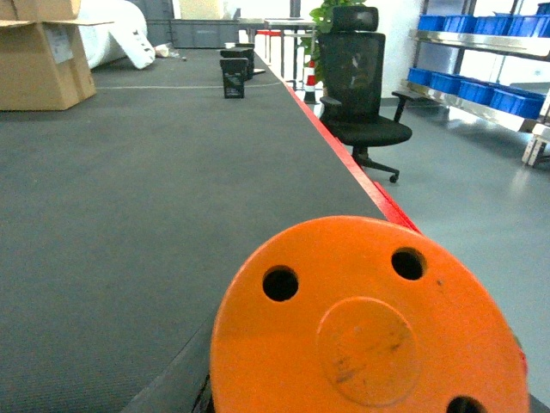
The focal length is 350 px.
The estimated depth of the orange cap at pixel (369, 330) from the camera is seven centimetres.
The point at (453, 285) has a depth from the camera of seven centimetres.
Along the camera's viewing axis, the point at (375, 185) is sixty-eight centimetres out.
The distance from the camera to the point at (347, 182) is sixty-eight centimetres.
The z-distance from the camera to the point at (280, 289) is eight centimetres.
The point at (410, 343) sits seven centimetres from the camera.
